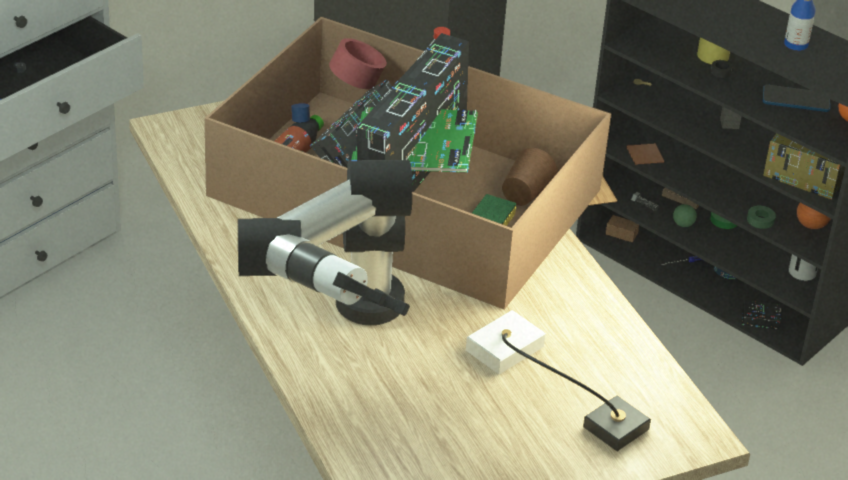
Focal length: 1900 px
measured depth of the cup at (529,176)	3.40 m
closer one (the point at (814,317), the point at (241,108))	The point at (241,108)
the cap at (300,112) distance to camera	3.51 m
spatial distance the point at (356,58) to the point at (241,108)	0.26 m
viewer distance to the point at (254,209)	3.38 m
